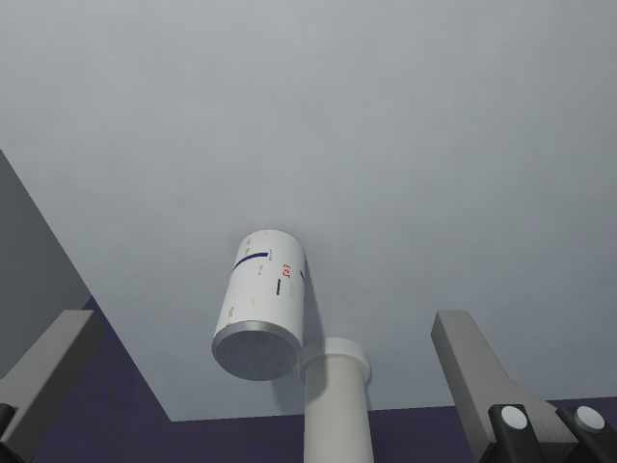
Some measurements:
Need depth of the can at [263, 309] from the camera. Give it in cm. 25.1cm
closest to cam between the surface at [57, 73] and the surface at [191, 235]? The surface at [57, 73]
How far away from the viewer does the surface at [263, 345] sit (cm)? 24.9cm
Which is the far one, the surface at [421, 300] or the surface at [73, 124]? The surface at [421, 300]
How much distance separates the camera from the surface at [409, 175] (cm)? 30.8cm
